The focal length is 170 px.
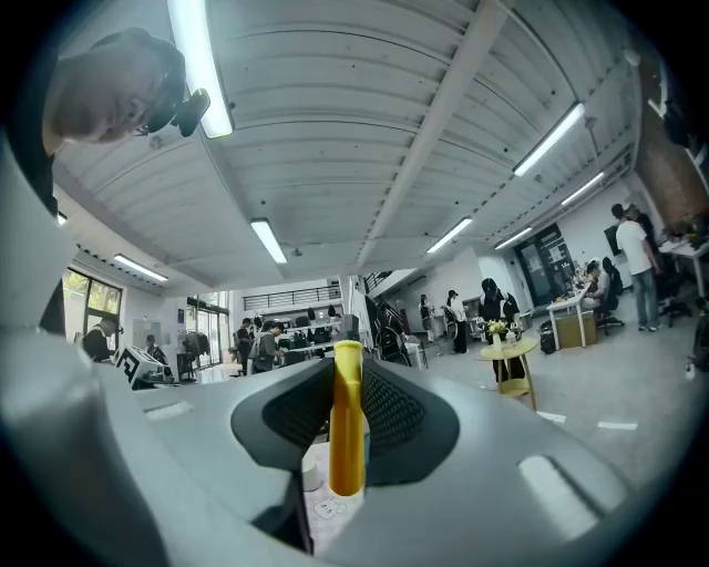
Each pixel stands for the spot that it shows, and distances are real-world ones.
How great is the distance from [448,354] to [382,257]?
2.974m

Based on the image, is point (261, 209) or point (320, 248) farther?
point (320, 248)

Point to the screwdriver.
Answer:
(346, 422)

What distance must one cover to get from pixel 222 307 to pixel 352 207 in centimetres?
658.6

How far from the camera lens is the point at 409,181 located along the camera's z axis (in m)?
1.701

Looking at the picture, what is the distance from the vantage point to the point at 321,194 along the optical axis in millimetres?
1916

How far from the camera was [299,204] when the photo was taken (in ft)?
6.555

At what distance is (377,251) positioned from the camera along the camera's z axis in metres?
3.819

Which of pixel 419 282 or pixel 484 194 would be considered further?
pixel 419 282

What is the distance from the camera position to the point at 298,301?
4.884m

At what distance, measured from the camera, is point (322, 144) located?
1.291 meters

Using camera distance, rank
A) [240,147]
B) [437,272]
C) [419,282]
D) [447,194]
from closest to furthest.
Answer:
1. [240,147]
2. [447,194]
3. [437,272]
4. [419,282]

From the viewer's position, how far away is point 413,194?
7.030 feet

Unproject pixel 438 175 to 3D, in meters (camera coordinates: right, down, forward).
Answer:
(1.139, -1.324, 1.825)

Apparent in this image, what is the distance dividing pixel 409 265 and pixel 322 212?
10.307ft

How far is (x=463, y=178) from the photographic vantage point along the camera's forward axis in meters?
1.891

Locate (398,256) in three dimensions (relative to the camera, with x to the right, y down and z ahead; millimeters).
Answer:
(1270, -561, 4320)

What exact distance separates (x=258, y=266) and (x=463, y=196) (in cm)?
415.7
